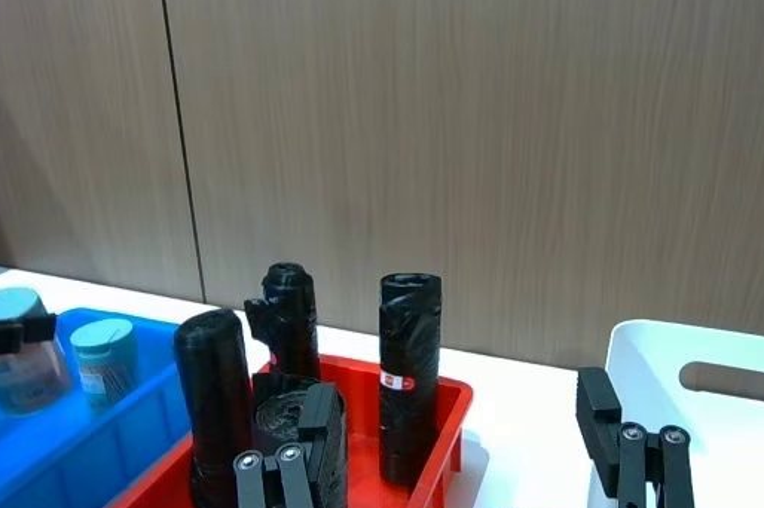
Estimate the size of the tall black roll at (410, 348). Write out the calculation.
True size ≈ 16.2 cm
Edges: (410, 274), (410, 484)
Apparent size = 484 - 274 = 210 px
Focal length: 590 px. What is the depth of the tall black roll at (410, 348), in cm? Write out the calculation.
Distance from the camera = focal length × true size / apparent size = 590 × 16.2 / 210 = 45.5 cm
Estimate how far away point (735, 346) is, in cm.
45.4
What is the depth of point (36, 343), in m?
0.39
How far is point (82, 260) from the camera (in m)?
0.79
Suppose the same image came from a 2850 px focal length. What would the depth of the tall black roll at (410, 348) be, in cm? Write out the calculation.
Distance from the camera = focal length × true size / apparent size = 2850 × 16.2 / 210 = 219.9 cm
